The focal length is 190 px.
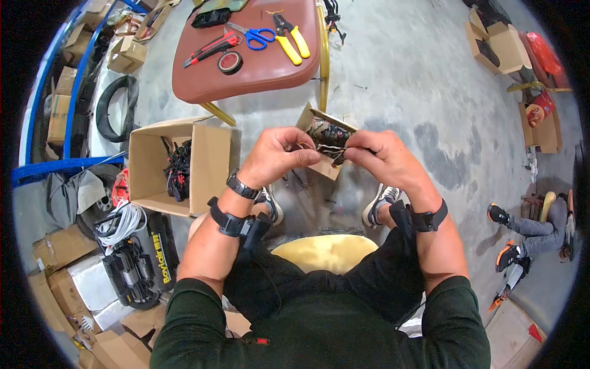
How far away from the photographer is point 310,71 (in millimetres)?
339

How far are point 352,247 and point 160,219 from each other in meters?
0.90

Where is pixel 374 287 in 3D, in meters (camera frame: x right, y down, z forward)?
(0.179, 0.240, 0.385)

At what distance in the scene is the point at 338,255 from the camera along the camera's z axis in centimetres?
51.4

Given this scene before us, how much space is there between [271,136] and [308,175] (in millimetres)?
539

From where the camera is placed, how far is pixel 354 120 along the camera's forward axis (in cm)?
75.3

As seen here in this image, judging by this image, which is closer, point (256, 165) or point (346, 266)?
point (256, 165)

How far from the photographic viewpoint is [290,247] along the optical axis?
0.54m

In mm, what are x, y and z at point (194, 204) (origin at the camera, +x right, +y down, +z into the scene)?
(-341, 54, 542)

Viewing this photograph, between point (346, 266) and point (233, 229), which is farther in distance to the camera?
point (346, 266)

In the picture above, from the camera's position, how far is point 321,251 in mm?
522

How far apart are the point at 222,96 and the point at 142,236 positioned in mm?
774

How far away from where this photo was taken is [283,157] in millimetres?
263

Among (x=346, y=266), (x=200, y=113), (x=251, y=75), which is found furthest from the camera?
(x=200, y=113)

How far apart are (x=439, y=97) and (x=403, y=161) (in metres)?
0.83

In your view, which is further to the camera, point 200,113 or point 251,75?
point 200,113

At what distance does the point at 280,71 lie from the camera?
1.064ft

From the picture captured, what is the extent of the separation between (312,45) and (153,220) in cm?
94.3

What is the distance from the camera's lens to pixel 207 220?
0.28m

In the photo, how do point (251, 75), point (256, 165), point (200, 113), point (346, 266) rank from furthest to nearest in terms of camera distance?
point (200, 113) > point (346, 266) > point (251, 75) > point (256, 165)

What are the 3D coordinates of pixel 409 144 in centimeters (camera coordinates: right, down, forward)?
(48.5, -19.4, 72.3)

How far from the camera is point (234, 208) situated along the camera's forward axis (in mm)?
282

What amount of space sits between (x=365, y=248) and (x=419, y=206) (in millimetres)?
311
